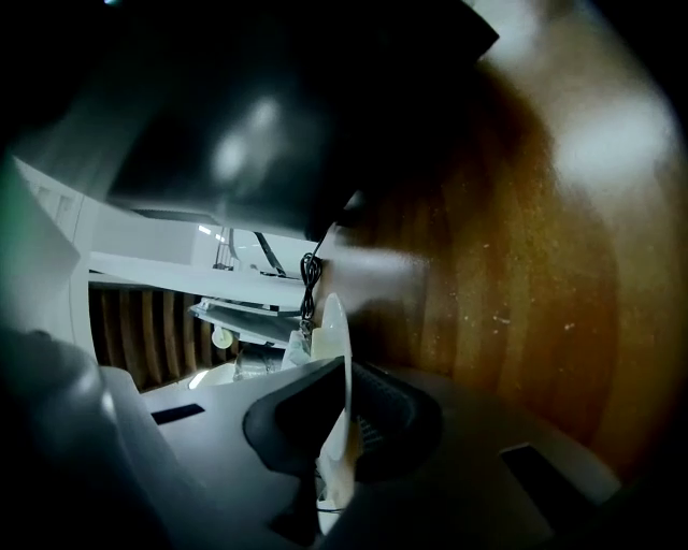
Prompt: Find the depth of the surface at <243, 373>. (Unit: m) Answer in JSON.
Response: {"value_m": 2.07}

Prompt: Of the surface at <496, 273> and the surface at <291, 268>, is the latter farther from the camera? Answer in JSON.
Response: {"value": true}

Prompt: Quick check: how far is the surface at <291, 268> from the surface at <496, 273>, in m? Answer in JSON.
Response: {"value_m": 1.75}

